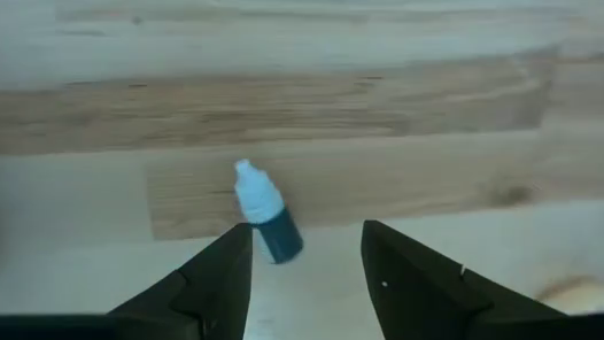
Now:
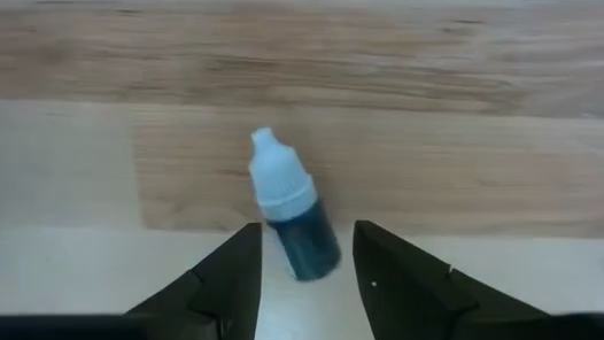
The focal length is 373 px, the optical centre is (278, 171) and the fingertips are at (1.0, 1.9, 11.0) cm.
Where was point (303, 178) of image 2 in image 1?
[274, 191]
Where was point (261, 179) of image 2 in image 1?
[244, 195]
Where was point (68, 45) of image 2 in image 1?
[92, 112]
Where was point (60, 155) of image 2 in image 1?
[87, 193]
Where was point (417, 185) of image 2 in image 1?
[351, 187]
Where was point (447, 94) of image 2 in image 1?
[363, 125]
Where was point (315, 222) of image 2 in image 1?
[285, 221]
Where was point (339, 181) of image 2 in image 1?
[300, 190]
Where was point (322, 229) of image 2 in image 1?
[290, 225]
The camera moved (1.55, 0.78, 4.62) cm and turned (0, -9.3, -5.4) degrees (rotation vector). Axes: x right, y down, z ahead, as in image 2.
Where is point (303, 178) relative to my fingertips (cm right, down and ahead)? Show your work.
In image 1: (274, 191)
Lens distortion: small
With the camera's turn undone = (274, 191) rotated by (0, 9.3, 5.4) degrees = (333, 194)
Shift in x = 333 - 303 = 30 px
Pixels from centre = 333 - 278 = 55 px
Depth = (focal length · move right - pixels from centre · move ahead) / shift = (373 · 1.55 - 55 · 4.62) / 30 = (578.15 - 254.1) / 30 = 324.05 / 30 = 10.8 cm
Right of the camera = (x - centre x) · depth / focal length = (303 - 278) · 10.8 / 373 = 0.7 cm
Down from the camera = (y - centre y) · depth / focal length = (178 - 171) · 10.8 / 373 = 0.2 cm
Offset = (right, down, depth) - fingertips = (0.7, 0.2, 10.8) - (1.0, 1.9, 11.0) = (-0.3, -1.7, -0.2) cm
Between the fingers? maybe
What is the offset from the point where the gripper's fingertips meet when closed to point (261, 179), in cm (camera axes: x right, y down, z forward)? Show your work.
In image 1: (244, 195)
Lens distortion: small
With the camera's turn undone = (244, 195) rotated by (0, 9.3, 5.4) degrees = (302, 195)
Shift in x = 302 - 261 = 41 px
Pixels from centre = 302 - 278 = 24 px
Depth = (focal length · move right - pixels from centre · move ahead) / shift = (373 · 1.55 - 24 · 4.62) / 41 = (578.15 - 110.88) / 41 = 467.27 / 41 = 11.4 cm
Right of the camera = (x - centre x) · depth / focal length = (261 - 278) · 11.4 / 373 = -0.5 cm
Down from the camera = (y - centre y) · depth / focal length = (179 - 171) · 11.4 / 373 = 0.2 cm
Offset = (right, down, depth) - fingertips = (-0.5, 0.2, 11.4) - (1.0, 1.9, 11.0) = (-1.5, -1.7, 0.4) cm
Between the fingers? maybe
